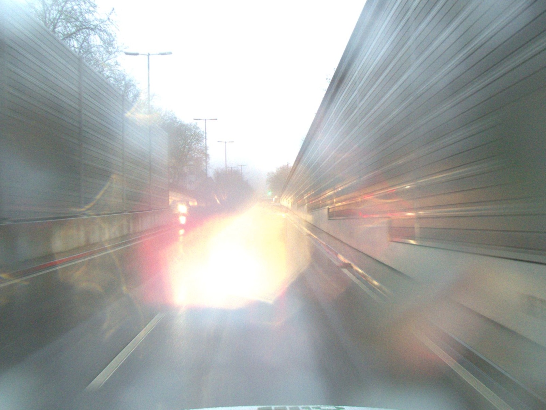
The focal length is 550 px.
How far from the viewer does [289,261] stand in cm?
2459

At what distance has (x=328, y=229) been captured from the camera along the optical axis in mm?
24495

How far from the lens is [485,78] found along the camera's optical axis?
6.84 metres

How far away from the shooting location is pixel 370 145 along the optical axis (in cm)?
1442

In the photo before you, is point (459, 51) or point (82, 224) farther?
point (82, 224)

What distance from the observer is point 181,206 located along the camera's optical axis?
167 ft

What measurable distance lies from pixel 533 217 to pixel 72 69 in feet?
46.1

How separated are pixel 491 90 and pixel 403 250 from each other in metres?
4.89

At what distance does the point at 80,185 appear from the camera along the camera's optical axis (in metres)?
16.6

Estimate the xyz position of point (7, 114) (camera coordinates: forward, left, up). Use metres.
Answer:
(11.97, 5.78, 1.87)

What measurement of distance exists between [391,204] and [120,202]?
12220 millimetres

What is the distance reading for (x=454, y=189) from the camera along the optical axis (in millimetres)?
7990

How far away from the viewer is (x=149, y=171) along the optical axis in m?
26.4

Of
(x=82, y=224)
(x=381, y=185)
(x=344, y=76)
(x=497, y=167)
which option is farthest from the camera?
(x=344, y=76)

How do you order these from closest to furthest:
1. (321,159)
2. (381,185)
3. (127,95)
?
(381,185) < (127,95) < (321,159)

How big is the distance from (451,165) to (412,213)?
2.24 metres

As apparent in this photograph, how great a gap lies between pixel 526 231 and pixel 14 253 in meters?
10.2

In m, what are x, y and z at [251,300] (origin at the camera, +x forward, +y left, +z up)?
(8.74, 0.34, -1.44)

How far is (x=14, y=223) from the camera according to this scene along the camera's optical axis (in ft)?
39.5

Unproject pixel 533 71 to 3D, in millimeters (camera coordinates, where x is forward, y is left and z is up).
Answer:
(5664, -2677, 1306)

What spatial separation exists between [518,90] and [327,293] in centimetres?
480

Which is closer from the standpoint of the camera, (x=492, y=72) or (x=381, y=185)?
(x=492, y=72)

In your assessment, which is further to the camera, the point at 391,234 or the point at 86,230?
the point at 86,230
